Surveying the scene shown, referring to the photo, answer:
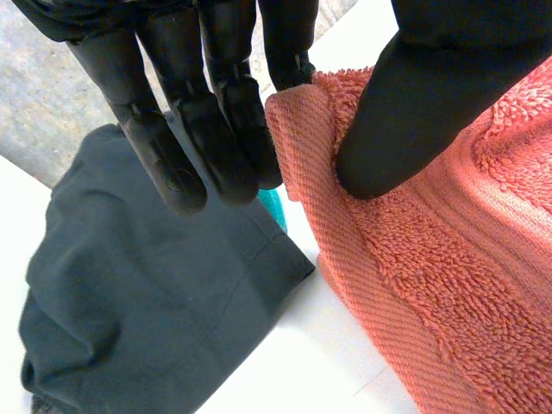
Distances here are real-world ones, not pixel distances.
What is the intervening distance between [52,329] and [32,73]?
1.507 feet

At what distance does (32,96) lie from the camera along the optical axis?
1.720 ft

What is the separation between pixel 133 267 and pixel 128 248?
0.047 feet

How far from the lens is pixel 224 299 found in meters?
0.226

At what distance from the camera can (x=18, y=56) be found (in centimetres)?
50.0

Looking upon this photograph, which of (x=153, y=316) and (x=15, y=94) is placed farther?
(x=15, y=94)

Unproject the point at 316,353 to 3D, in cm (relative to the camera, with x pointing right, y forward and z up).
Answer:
(2.1, 18.0, -7.7)

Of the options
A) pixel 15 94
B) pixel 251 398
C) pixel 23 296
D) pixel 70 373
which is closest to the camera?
pixel 251 398

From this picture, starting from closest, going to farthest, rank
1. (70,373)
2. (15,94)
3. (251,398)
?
1. (251,398)
2. (70,373)
3. (15,94)

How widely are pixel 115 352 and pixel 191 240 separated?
0.300 feet

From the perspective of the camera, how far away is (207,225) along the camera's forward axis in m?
0.243

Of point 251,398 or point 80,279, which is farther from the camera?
point 80,279

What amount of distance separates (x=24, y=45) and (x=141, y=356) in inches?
20.43

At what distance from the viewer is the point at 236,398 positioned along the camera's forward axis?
19.5cm

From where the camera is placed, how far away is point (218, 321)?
0.735 ft

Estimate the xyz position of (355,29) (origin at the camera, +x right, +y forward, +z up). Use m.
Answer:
(0.118, 0.503, 0.270)

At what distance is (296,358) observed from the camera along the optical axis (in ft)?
0.612

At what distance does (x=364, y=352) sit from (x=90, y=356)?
0.600ft

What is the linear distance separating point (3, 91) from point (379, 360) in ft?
2.085

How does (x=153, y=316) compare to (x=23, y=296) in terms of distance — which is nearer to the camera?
(x=153, y=316)

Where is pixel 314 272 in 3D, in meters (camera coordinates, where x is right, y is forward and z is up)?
(0.024, 0.221, -0.041)

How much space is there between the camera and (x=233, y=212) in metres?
0.241

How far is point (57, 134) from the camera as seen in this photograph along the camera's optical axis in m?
0.555
